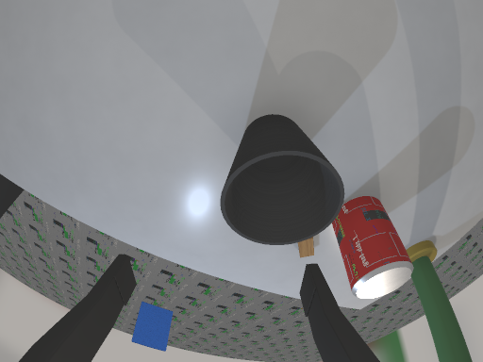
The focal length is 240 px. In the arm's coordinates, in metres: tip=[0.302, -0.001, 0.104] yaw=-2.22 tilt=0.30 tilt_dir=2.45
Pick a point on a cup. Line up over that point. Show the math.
Cup: pixel (280, 185)
Spot straight below the gripper: (225, 186)
Gap right in the image: about 0.048 m
Gap up in the image: about -0.047 m
Image right, in the arm's axes = (cos(yaw), sin(yaw)) = (cos(-2.22), sin(-2.22)) = (-0.605, -0.797)
Image up, in the arm's axes = (-sin(yaw), cos(yaw)) = (0.797, -0.605)
Move = gap right * image right + gap up * image up = 0.048 * (-0.605, -0.797) + (-0.047) * (0.797, -0.605) = (-0.066, -0.010) m
Target = tip + move = (0.302, -0.001) + (-0.066, -0.010) = (0.236, -0.011) m
Length of the move = sqrt((-0.066)^2 + (-0.010)^2) = 0.067 m
Already lined up (within 0.02 m)? 0.067 >= 0.02, so no
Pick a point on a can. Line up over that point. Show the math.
Can: pixel (371, 248)
Spot straight below the gripper: (225, 186)
Gap right in the image: about 0.145 m
Gap up in the image: about -0.085 m
Image right, in the arm's axes = (cos(yaw), sin(yaw)) = (cos(-2.22), sin(-2.22)) = (-0.605, -0.797)
Image up, in the arm's axes = (-sin(yaw), cos(yaw)) = (0.797, -0.605)
Move = gap right * image right + gap up * image up = 0.145 * (-0.605, -0.797) + (-0.085) * (0.797, -0.605) = (-0.155, -0.064) m
Target = tip + move = (0.302, -0.001) + (-0.155, -0.064) = (0.147, -0.065) m
Length of the move = sqrt((-0.155)^2 + (-0.064)^2) = 0.168 m
Already lined up (within 0.02 m)? 0.168 >= 0.02, so no
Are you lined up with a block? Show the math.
Block: pixel (306, 248)
Spot straight below the gripper: (225, 186)
Gap right in the image: about 0.103 m
Gap up in the image: about -0.169 m
Image right, in the arm's axes = (cos(yaw), sin(yaw)) = (cos(-2.22), sin(-2.22)) = (-0.605, -0.797)
Image up, in the arm's axes = (-sin(yaw), cos(yaw)) = (0.797, -0.605)
Move = gap right * image right + gap up * image up = 0.103 * (-0.605, -0.797) + (-0.169) * (0.797, -0.605) = (-0.197, 0.020) m
Target = tip + move = (0.302, -0.001) + (-0.197, 0.020) = (0.105, 0.019) m
Length of the move = sqrt((-0.197)^2 + 0.020^2) = 0.198 m
Lined up (within 0.02 m)? 0.198 >= 0.02, so no
